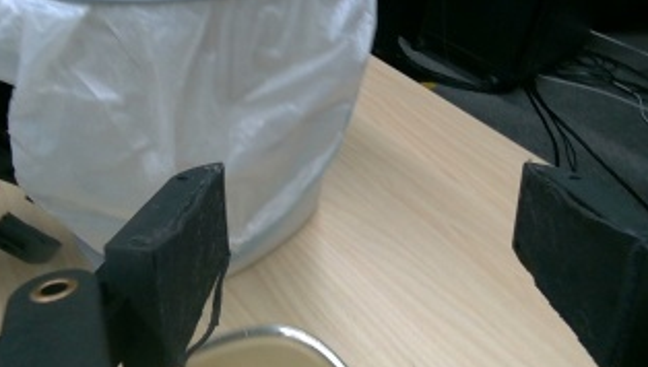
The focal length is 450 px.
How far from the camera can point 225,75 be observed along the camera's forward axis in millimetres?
229

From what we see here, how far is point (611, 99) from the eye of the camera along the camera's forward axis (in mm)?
1863

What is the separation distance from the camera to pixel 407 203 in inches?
17.89

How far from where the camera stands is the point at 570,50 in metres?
1.989

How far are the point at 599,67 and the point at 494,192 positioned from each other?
6.639 ft

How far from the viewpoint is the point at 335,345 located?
34.2cm

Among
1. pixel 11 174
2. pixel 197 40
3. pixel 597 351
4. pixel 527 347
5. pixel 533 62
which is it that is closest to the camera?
pixel 597 351

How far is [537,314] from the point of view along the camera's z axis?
373mm

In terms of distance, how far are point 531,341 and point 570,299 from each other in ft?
1.037

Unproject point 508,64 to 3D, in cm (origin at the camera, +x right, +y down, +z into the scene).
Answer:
(72.6, -46.8, 172.7)

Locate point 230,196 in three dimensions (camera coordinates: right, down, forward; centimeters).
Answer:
(-5.8, 0.8, 27.9)

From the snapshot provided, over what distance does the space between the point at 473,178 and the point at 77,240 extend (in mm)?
392

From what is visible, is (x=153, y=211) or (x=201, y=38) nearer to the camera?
(x=153, y=211)

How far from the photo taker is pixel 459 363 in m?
0.338

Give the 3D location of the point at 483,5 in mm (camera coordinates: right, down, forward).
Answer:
(609, -681, 1660)

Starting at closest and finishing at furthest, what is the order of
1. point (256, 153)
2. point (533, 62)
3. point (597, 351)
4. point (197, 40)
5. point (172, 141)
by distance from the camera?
point (597, 351), point (197, 40), point (172, 141), point (256, 153), point (533, 62)

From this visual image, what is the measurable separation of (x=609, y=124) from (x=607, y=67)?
0.522m

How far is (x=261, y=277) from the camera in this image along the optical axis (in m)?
0.379

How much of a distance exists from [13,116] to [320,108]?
160 mm

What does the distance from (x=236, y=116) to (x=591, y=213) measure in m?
0.203

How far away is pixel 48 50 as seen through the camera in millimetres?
190

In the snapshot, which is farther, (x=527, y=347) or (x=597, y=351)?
(x=527, y=347)
